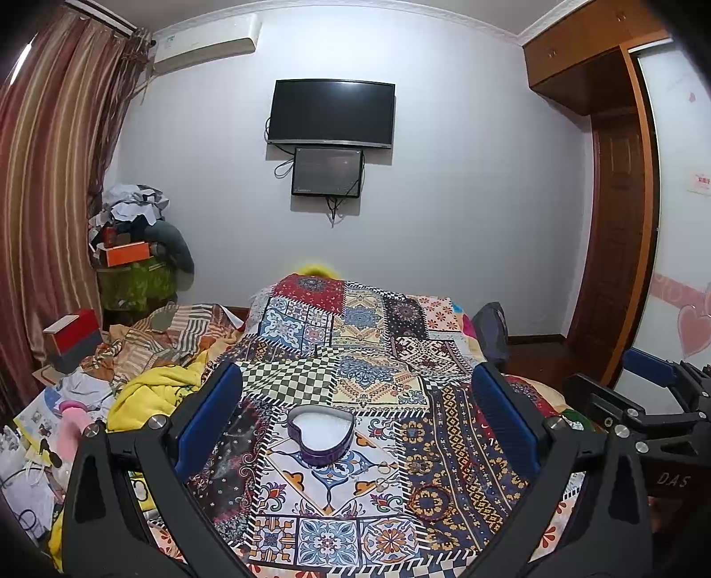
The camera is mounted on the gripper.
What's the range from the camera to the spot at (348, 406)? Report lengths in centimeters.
It's 43.1 centimeters away.
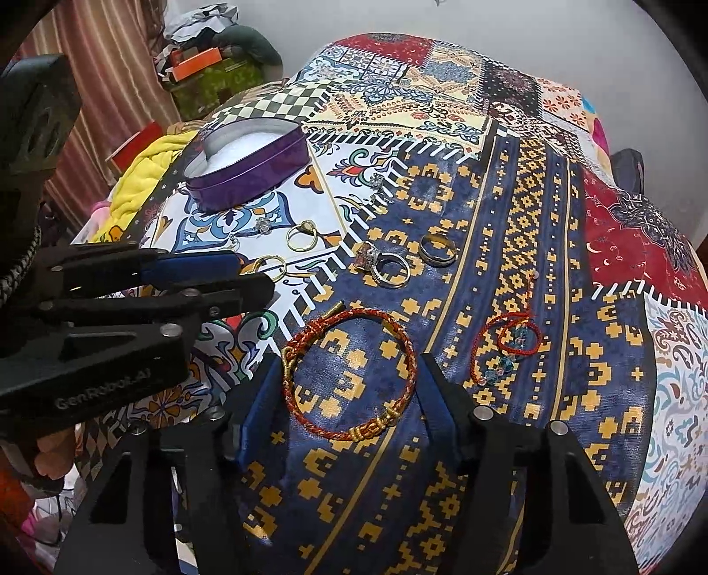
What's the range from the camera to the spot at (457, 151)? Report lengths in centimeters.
It's 17.1 centimeters away.
